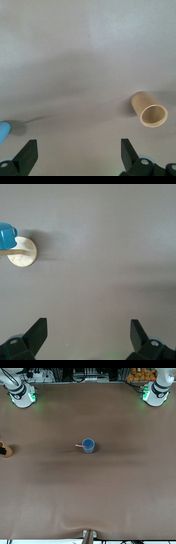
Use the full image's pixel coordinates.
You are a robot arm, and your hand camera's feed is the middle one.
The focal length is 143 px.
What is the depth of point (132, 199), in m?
0.570
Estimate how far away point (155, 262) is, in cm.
61.0
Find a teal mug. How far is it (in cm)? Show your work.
Pixel: (3, 236)
Edge pixels: (3, 222), (3, 249)
Span in the image = 249 - 222 = 27 px
Actual span ≈ 9.3 cm
Depth = focal length * actual span / span in the image = 143 * 9.3 / 27 = 49.3 cm
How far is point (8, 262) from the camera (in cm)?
63.0
